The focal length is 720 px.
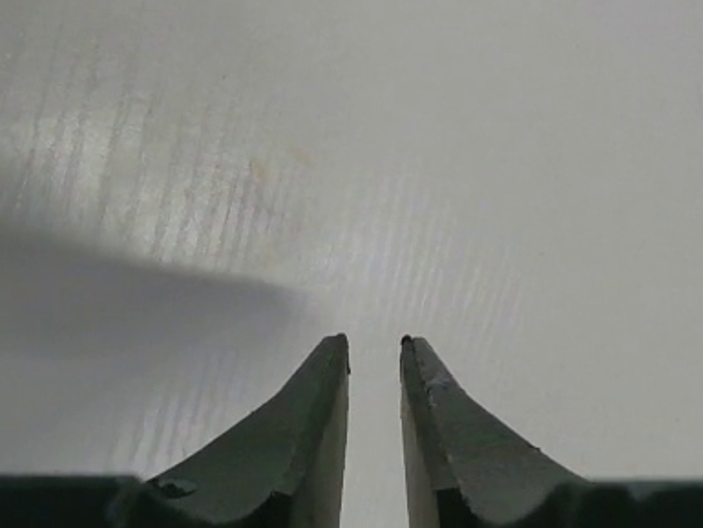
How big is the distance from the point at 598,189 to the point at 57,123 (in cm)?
15.1

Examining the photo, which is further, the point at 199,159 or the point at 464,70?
the point at 464,70

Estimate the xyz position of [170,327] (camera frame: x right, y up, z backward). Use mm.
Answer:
(-38, -13, -152)

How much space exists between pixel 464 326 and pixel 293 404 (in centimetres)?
10.0

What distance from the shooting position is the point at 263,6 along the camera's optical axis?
15.0 centimetres

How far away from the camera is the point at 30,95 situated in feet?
0.428

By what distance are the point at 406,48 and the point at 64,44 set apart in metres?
0.076

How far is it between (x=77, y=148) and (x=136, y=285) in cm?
2.9

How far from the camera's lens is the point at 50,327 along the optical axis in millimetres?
139

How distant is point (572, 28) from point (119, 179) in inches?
5.08

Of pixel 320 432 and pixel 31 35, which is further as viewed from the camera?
pixel 31 35

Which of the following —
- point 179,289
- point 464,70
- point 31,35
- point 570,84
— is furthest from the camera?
point 570,84

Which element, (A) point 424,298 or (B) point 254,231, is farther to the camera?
(A) point 424,298

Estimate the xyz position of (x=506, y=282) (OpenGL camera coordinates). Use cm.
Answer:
(4.4, -0.5, -20.1)

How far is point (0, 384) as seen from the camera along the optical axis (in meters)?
0.137

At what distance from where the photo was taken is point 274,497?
69 mm

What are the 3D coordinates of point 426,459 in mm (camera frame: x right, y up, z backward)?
(9, -23, -85)

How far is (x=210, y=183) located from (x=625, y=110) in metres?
0.132

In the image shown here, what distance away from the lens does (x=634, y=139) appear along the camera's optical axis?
0.714 feet

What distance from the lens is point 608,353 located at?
0.757ft

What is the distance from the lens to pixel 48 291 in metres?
0.138

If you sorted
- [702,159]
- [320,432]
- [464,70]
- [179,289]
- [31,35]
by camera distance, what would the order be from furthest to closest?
1. [702,159]
2. [464,70]
3. [179,289]
4. [31,35]
5. [320,432]

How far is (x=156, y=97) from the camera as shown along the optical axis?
5.58 inches
